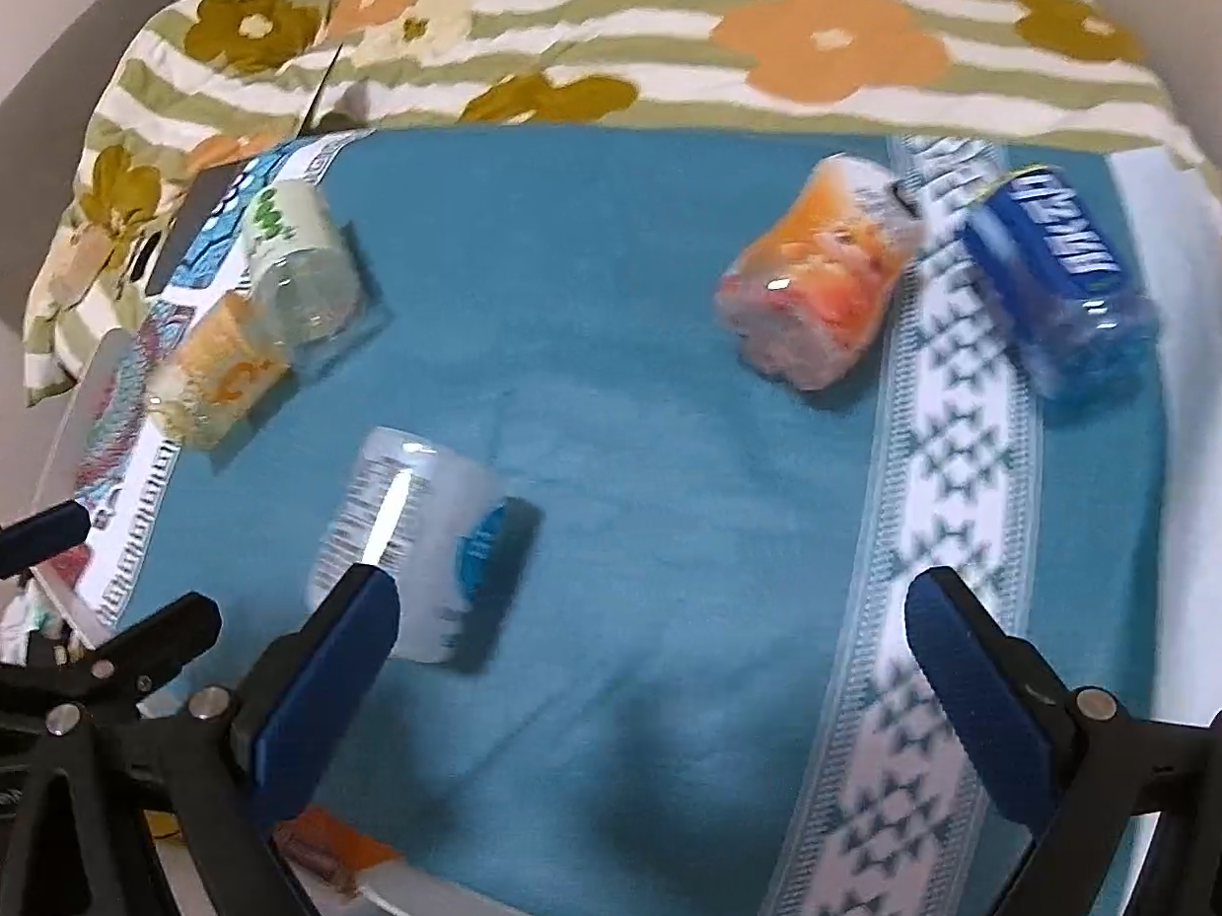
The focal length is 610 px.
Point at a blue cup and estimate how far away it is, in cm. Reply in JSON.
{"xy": [1058, 280], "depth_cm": 18.7}
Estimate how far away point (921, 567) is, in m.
0.208
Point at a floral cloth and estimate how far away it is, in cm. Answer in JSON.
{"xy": [645, 5], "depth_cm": 71.8}
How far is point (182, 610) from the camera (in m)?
0.131
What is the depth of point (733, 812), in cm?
18.2
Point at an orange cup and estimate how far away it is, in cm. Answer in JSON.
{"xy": [818, 280], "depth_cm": 20.4}
